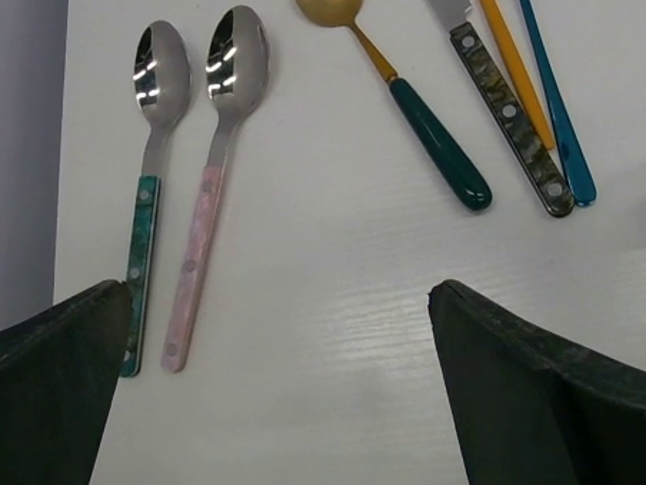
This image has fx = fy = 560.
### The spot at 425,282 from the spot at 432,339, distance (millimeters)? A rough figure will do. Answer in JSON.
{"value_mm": 28}

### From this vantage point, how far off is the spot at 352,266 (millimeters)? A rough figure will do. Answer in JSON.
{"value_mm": 292}

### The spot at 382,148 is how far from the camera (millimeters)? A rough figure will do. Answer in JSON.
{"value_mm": 303}

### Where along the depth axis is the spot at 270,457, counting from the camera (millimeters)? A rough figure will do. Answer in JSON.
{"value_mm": 280}

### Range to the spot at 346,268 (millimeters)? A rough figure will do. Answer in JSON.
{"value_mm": 292}

